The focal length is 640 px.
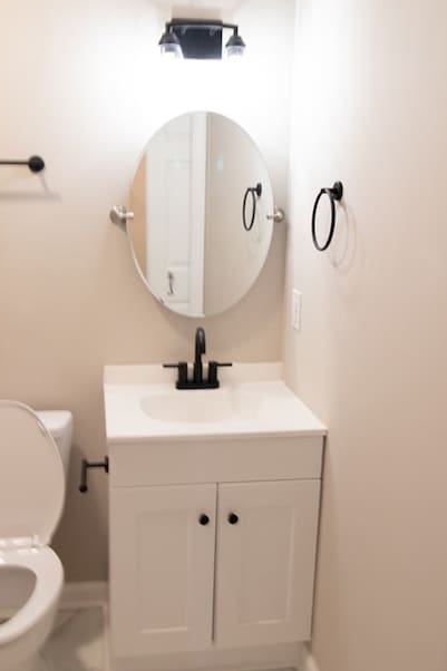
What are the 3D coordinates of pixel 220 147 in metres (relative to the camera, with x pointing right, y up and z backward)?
(-0.01, 0.65, -2.19)

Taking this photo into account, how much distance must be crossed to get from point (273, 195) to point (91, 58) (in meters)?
0.76

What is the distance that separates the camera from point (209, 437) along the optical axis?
1854 mm

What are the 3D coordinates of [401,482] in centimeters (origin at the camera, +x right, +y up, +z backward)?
(39, -32, -141)

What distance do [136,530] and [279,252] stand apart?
3.52 ft

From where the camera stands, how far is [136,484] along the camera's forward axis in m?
1.86

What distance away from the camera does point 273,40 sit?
2.16 meters

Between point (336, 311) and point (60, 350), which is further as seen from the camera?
point (60, 350)

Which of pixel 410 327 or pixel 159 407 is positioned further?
pixel 159 407

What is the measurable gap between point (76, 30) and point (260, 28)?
608 mm

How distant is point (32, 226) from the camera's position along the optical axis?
2141 mm

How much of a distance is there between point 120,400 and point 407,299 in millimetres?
1084

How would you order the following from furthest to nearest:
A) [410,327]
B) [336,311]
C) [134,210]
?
[134,210] → [336,311] → [410,327]

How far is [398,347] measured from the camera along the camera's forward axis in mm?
1420

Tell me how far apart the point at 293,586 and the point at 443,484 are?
3.09 feet

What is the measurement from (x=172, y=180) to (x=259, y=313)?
1.87ft

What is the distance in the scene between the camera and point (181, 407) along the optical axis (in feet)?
7.24

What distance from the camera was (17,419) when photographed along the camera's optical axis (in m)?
2.02

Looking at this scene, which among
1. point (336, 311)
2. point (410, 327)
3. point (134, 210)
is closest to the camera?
point (410, 327)

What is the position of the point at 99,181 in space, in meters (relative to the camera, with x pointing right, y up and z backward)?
(-0.42, 0.52, -2.16)

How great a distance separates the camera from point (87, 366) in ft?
7.43

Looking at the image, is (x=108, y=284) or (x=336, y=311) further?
(x=108, y=284)

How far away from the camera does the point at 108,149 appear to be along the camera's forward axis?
2.14 m
